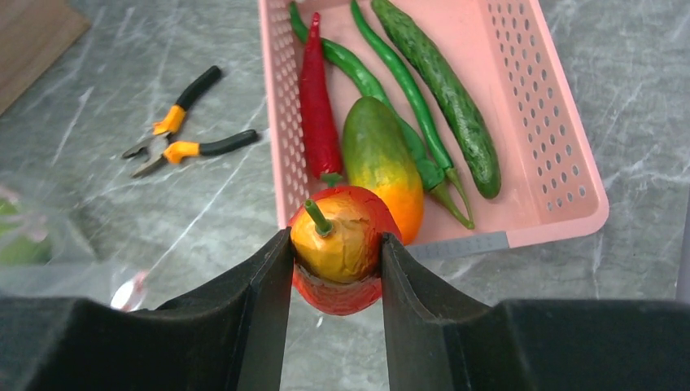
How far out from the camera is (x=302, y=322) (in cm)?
30.4

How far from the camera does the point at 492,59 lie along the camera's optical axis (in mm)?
338

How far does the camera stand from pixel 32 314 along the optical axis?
33 millimetres

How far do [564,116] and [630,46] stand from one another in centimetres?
16.6

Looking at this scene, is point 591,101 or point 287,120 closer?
point 287,120

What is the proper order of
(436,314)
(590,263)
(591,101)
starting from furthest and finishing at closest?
(591,101) → (590,263) → (436,314)

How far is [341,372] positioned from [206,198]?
0.670 feet

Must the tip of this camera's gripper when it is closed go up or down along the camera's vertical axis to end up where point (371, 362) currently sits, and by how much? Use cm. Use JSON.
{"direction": "down", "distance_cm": 12.0}

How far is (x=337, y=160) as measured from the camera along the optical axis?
0.30 meters

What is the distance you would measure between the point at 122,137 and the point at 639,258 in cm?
50.2

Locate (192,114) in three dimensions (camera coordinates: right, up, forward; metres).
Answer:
(-0.169, 0.084, 0.373)

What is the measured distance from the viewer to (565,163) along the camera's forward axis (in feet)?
0.81

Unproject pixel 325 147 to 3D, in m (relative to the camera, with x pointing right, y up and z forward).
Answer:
(-0.023, 0.040, 0.306)

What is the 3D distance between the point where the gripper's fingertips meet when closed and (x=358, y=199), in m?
0.02

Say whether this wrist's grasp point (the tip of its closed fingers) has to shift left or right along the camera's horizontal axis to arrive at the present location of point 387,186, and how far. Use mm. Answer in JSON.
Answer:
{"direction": "right", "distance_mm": 32}

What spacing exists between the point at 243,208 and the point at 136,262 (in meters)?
0.12

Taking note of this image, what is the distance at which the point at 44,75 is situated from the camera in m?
0.42

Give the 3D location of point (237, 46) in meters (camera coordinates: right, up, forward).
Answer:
(-0.126, 0.163, 0.388)

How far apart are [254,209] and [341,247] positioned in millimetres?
231

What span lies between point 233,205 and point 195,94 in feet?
0.43

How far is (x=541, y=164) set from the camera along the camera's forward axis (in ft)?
0.92

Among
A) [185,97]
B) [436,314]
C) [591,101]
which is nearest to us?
[436,314]

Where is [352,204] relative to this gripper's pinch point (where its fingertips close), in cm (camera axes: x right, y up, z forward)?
(0.6, 1.5, -1.7)

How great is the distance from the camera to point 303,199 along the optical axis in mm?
279

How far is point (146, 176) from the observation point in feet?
1.19

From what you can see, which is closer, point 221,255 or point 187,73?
point 221,255

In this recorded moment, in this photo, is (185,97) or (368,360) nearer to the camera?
(368,360)
